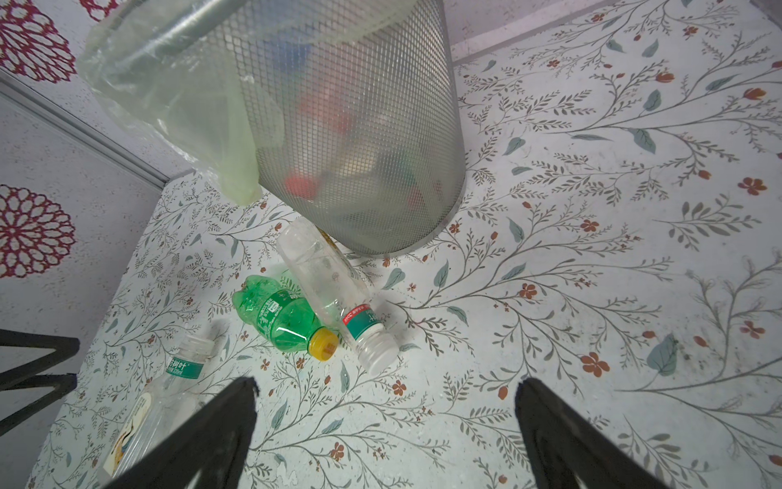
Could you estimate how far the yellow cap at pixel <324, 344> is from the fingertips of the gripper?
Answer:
223 mm.
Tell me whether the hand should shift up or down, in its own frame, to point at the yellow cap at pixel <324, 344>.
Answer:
Down.
